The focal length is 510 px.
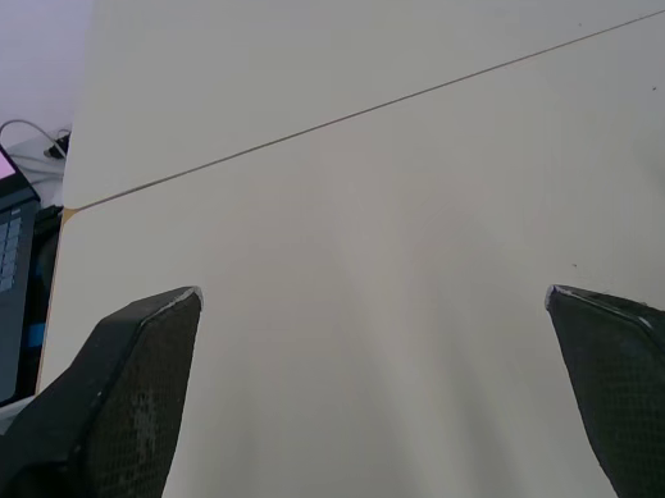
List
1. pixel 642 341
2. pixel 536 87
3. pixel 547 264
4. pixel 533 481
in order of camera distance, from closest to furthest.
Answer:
pixel 642 341, pixel 533 481, pixel 547 264, pixel 536 87

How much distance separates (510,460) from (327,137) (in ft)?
0.551

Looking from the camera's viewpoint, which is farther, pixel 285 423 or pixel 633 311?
pixel 285 423

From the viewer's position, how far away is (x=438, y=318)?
183 millimetres

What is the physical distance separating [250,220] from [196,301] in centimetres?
14.3

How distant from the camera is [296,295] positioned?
202mm

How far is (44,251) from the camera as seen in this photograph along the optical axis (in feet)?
1.494

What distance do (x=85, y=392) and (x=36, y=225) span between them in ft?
1.578

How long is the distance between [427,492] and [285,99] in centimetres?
20.9

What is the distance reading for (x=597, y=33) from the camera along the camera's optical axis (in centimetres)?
25.4

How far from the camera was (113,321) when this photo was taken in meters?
0.073

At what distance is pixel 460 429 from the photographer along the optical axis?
0.159m

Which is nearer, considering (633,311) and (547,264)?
(633,311)

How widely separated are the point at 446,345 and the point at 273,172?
0.403 ft

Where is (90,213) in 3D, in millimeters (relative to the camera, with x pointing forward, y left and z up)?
(261, 125, 18)

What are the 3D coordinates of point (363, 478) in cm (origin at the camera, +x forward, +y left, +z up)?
(15.7, -1.0, -7.2)

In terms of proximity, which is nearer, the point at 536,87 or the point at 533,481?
the point at 533,481

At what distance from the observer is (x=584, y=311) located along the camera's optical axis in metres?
0.086

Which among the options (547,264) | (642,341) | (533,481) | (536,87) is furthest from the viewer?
(536,87)

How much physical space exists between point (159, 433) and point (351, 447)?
100 millimetres

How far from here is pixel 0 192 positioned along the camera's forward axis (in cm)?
47.6

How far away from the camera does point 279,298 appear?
0.664ft

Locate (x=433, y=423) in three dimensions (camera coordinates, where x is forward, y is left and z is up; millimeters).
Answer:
(163, -33, -56)
